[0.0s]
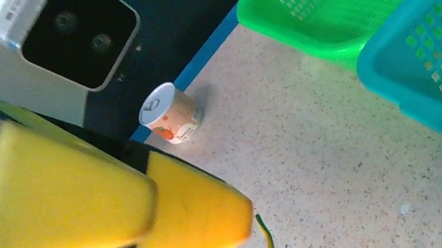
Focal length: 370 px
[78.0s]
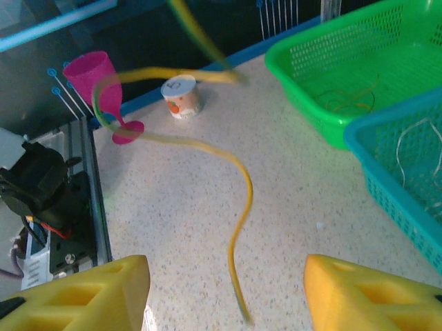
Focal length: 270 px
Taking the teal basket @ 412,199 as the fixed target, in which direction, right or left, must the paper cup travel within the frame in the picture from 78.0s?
Right.
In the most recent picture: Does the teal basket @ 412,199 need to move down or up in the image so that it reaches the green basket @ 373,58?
Up.
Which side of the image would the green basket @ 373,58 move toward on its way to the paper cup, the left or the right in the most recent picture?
Left.
